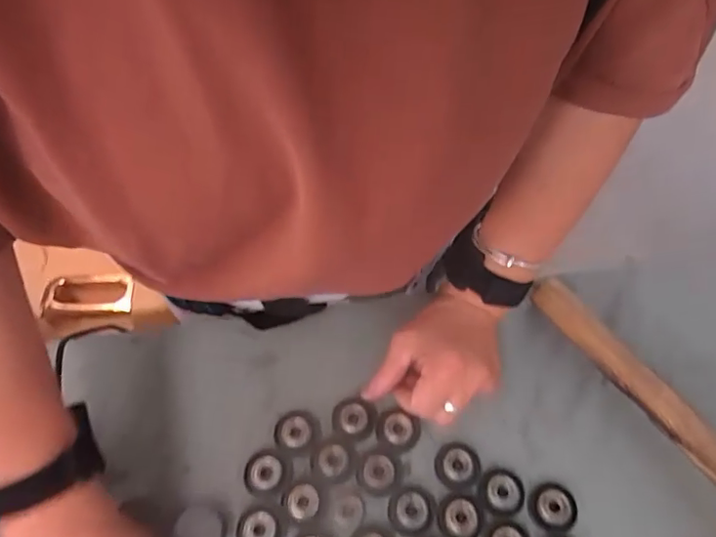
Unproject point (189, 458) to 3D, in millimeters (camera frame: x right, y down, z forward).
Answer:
(-124, 140, 403)

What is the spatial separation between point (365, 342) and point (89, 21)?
31.9 centimetres

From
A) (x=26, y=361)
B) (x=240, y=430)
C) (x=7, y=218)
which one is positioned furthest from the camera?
(x=240, y=430)

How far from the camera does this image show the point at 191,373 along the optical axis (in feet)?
1.454

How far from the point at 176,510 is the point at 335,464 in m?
0.113

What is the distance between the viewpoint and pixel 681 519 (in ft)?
1.268

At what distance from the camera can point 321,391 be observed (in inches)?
17.08

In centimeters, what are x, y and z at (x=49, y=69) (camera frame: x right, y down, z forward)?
(-10.7, -6.9, 19.0)

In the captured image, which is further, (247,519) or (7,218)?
(247,519)

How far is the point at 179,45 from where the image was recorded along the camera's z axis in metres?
0.188

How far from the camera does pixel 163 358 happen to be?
1.475 ft

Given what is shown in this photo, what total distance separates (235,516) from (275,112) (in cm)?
29.8

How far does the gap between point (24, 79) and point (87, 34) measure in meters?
0.027

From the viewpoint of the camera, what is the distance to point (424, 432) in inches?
16.33

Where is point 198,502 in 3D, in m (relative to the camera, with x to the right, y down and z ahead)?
(-0.111, 0.164, 0.384)

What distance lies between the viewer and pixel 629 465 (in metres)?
0.406

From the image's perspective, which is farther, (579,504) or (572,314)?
(572,314)

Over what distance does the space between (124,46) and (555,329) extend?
1.281 feet

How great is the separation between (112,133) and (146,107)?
17 mm

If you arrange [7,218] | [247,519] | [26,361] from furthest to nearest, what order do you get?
[247,519] → [26,361] → [7,218]

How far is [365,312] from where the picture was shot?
0.460m

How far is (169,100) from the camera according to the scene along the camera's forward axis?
0.203 metres

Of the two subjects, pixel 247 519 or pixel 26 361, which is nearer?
pixel 26 361
